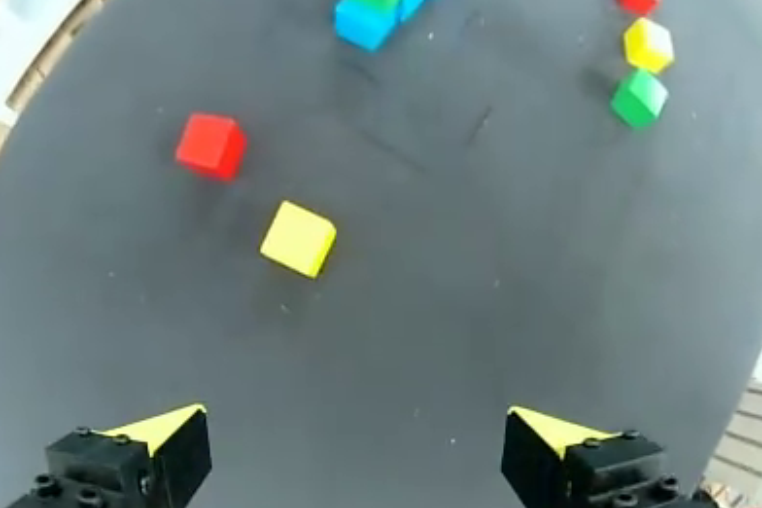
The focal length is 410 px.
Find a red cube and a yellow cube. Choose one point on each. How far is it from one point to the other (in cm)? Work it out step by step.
Red cube: pixel (212, 139), depth ~ 22.6 cm
Yellow cube: pixel (300, 236), depth ~ 21.8 cm
Gap across the image ~ 8.1 cm
Depth gap = 22.6 - 21.8 = 0.8 cm
Total distance = sqrt(gap across the image**2 + depth gap**2) = sqrt(8.1**2 + 0.8**2) = 8.1 cm
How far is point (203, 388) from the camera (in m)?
0.242
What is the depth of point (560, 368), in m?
0.234
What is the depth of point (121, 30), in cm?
26.9
